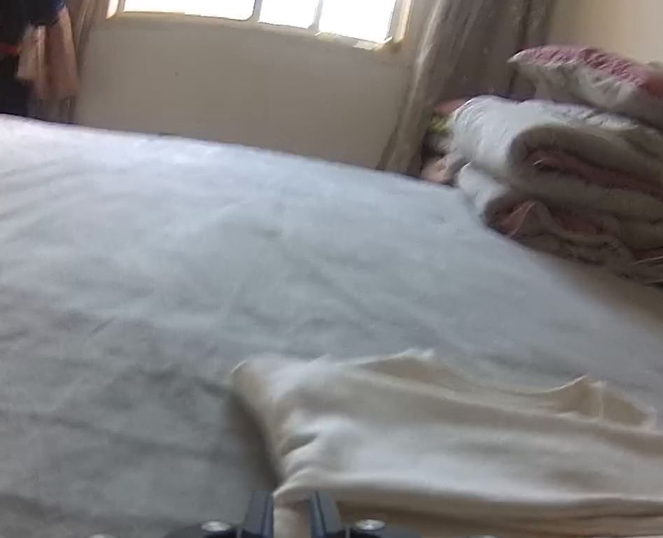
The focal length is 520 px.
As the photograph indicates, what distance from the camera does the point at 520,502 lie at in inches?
8.78

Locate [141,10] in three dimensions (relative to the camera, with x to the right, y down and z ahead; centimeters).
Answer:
(-88.0, -132.8, 224.9)

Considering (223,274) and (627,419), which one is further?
(223,274)

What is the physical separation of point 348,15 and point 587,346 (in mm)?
2313

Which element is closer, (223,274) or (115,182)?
(223,274)

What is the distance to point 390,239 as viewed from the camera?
2.388 feet

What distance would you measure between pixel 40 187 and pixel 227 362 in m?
0.524

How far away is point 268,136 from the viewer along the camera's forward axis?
93.96 inches

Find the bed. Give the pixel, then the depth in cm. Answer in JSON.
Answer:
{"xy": [87, 277], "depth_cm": 39.8}

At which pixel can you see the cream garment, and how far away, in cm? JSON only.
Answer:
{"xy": [472, 453], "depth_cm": 26.5}

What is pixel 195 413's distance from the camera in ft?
0.864

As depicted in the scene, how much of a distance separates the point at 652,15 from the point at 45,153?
193.3cm

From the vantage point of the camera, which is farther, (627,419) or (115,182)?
(115,182)

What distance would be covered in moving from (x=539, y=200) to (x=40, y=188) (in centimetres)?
87.3

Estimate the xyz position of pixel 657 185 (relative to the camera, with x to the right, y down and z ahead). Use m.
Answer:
(0.688, -0.212, 0.952)

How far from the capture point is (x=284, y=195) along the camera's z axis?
85.6cm

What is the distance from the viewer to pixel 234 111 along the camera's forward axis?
7.683ft

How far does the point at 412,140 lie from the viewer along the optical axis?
227.6cm

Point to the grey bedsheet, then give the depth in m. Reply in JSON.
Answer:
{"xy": [51, 319], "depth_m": 0.323}

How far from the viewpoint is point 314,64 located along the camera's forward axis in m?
2.324
